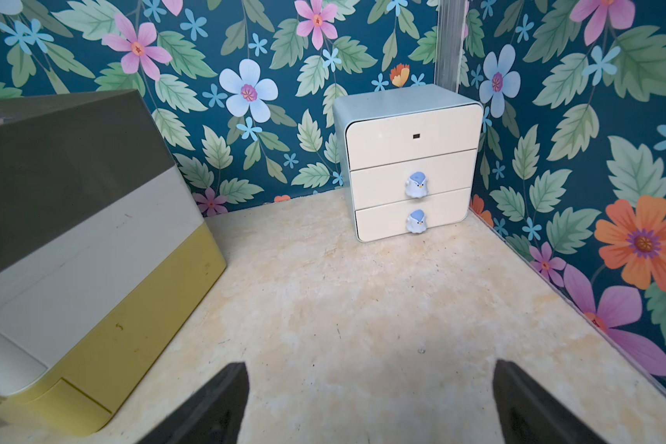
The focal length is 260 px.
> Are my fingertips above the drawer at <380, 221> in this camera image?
No.
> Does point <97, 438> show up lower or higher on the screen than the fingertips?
In the camera image, point <97, 438> appears lower than the fingertips.
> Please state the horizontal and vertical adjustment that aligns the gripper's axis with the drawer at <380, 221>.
You'd move 2.3 centimetres to the right and 7.2 centimetres down.
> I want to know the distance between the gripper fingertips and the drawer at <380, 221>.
28.7 centimetres from the fingertips.
